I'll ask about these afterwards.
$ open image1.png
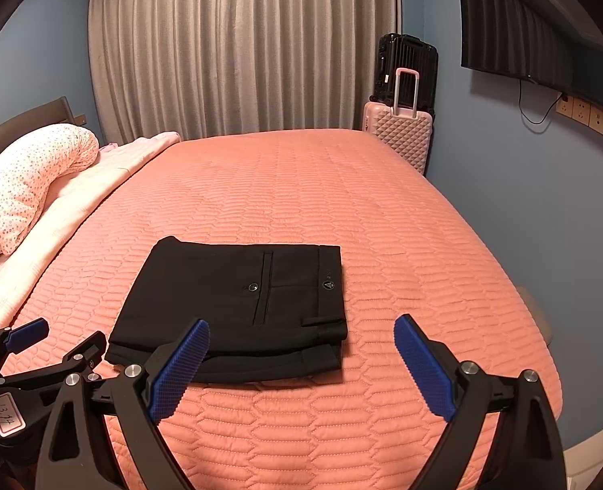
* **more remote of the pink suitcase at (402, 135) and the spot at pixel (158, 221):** The pink suitcase at (402, 135)
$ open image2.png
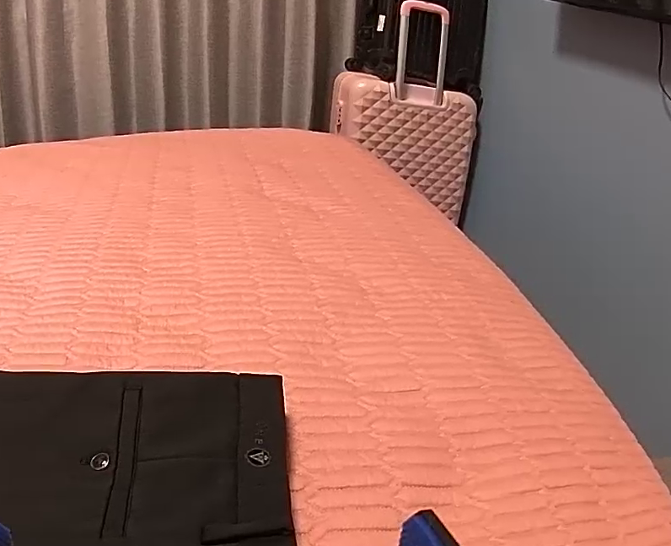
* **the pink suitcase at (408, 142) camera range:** 1580 millimeters
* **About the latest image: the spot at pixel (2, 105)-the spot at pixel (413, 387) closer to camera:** The spot at pixel (413, 387)
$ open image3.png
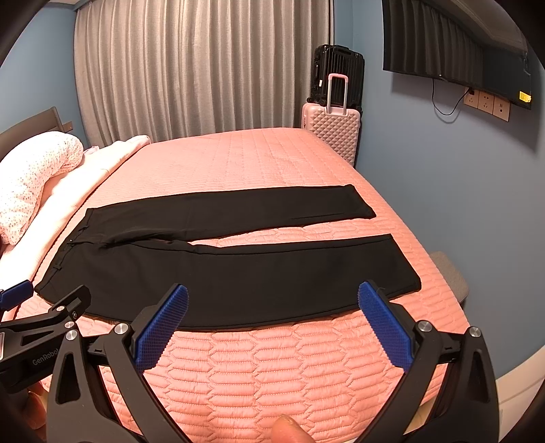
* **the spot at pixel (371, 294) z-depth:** 100 millimeters
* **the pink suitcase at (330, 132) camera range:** 1446 millimeters
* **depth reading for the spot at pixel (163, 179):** 753 millimeters
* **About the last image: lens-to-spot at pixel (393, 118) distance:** 1082 millimeters
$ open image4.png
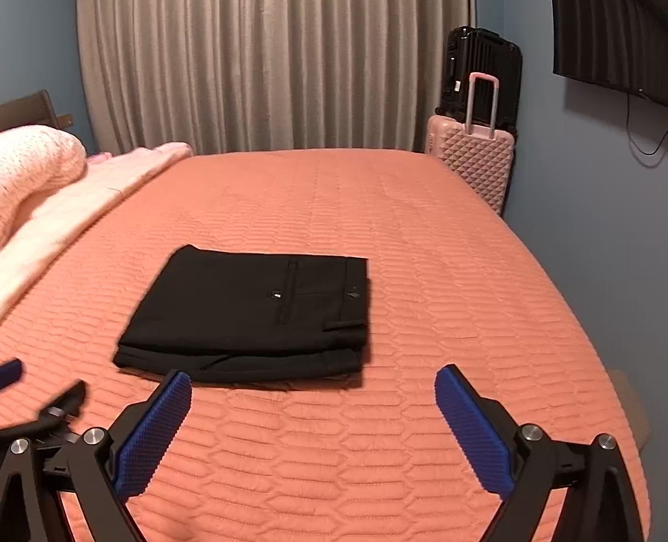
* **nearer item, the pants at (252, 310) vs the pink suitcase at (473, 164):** The pants
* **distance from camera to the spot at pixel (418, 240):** 664 millimeters
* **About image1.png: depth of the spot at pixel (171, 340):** 279 millimeters
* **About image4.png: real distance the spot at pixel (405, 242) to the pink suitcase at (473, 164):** 991 millimeters
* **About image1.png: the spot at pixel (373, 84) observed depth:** 1414 millimeters
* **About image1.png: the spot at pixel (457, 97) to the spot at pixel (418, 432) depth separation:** 821 millimeters
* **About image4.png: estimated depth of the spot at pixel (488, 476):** 66 millimeters
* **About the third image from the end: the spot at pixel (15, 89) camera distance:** 1485 millimeters
